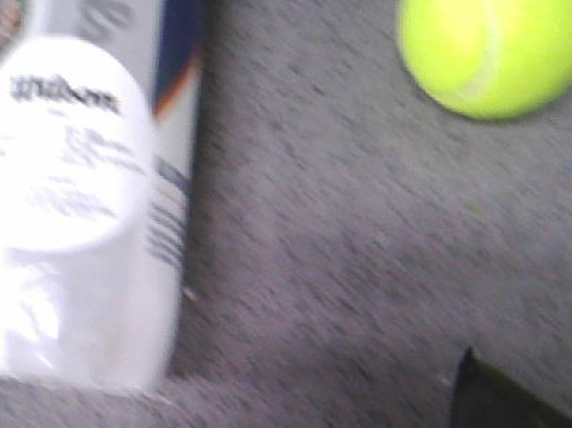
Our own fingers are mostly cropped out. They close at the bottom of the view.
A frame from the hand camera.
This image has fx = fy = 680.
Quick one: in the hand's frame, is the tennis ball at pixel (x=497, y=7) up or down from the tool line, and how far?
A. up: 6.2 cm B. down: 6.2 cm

A

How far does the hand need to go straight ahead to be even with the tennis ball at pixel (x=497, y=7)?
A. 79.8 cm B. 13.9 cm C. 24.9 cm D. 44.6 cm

B

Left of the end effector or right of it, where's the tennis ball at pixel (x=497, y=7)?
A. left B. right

B

